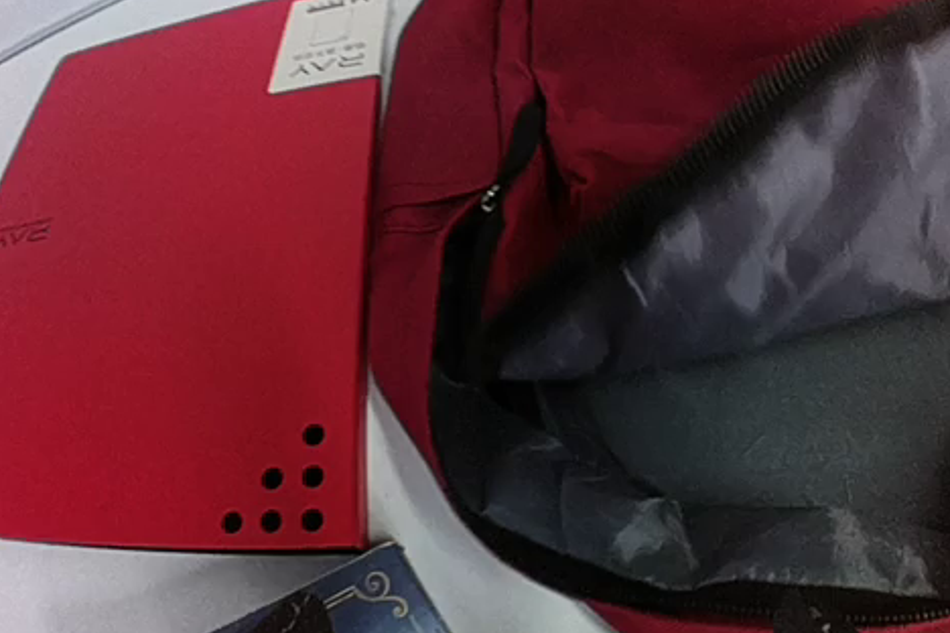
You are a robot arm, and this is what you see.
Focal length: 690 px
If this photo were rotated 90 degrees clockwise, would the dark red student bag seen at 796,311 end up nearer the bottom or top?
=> Bottom
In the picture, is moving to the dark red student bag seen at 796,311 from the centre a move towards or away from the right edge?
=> Towards
